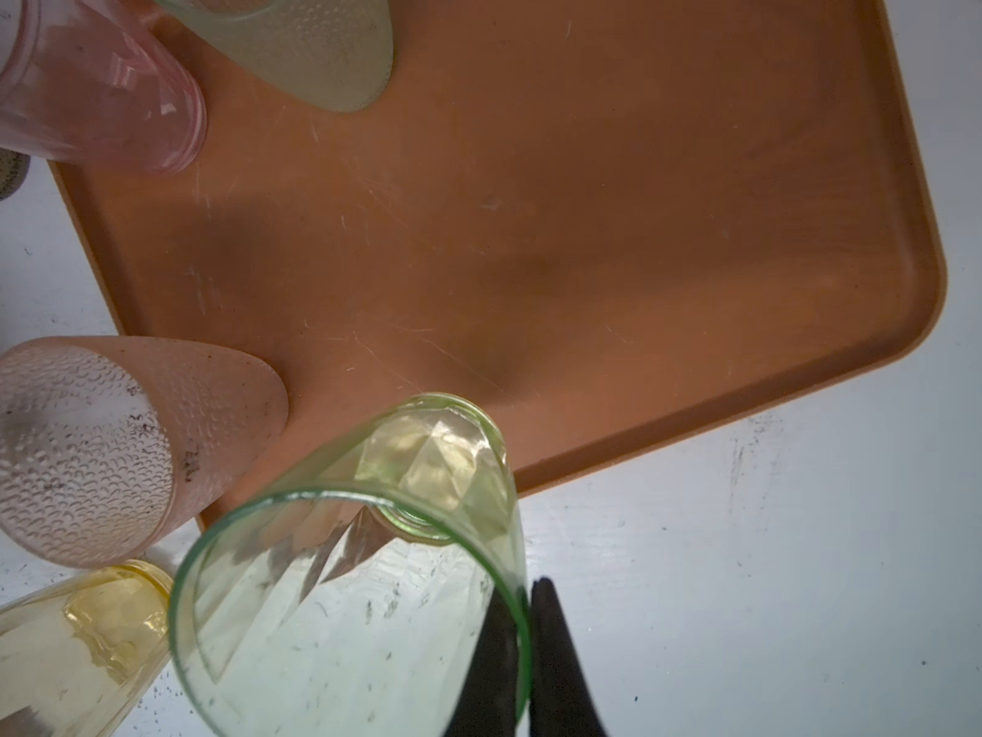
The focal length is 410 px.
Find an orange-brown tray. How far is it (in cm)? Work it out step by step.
Position in the image: (614, 228)
Opposite edges: (94, 264), (928, 207)
Size in the image = √((928 - 94)² + (264 - 207)²) = 836 px
Actual size ≈ 39.5 cm
Distance from the camera = focal length × actual size / size in the image = 410 × 39.5 / 836 = 19.4 cm
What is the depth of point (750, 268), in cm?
20.1
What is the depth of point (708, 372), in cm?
20.7
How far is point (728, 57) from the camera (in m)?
0.192
